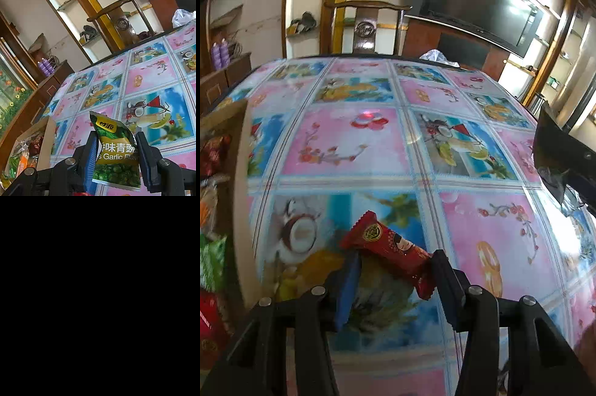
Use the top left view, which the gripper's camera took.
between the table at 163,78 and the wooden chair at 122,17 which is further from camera wooden chair
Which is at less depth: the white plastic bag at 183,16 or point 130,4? white plastic bag at 183,16
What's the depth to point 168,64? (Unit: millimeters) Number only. 315
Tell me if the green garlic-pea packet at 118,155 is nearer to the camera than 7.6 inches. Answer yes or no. Yes
